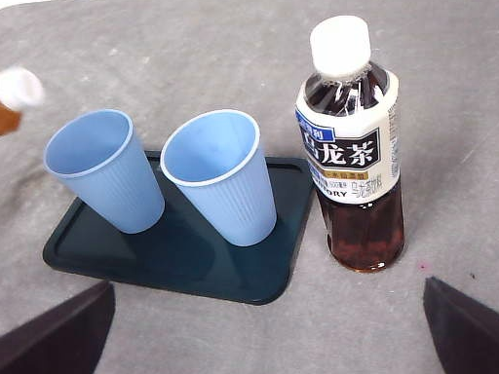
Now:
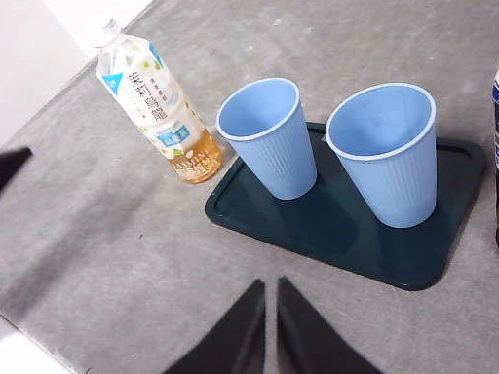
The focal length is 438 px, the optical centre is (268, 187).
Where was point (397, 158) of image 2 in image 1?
[229, 181]
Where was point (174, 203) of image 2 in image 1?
[7, 253]
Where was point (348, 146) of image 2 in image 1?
[184, 173]
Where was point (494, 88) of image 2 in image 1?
[296, 112]
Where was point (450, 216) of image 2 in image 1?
[290, 228]
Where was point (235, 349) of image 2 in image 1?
on the gripper
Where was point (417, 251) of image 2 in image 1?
[264, 266]
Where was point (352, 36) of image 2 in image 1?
[189, 65]
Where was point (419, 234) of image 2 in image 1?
[264, 249]
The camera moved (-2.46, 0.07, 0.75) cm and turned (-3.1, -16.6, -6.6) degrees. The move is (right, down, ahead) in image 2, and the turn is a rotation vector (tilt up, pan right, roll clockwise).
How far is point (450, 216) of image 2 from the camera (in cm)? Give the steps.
In image 1: (290, 228)
Lens distortion: small
Without the rotation = (290, 228) rotated by (3.1, 16.6, 6.6) degrees = (418, 216)
Parallax in x = 418 - 450 = -32 px
Pixels from centre = 418 - 268 = 150 px
Depth = (focal length * move right - pixels from centre * move ahead) / parallax = (438 * (-2.46) - 150 * 0.75) / (-32) = (-1077.48 - 112.5) / (-32) = -1189.98 / (-32) = 37.2 cm
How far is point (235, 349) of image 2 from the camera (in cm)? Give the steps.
In image 1: it moves with the camera, so can't triangulate
Estimated depth ≈ 8.3 cm
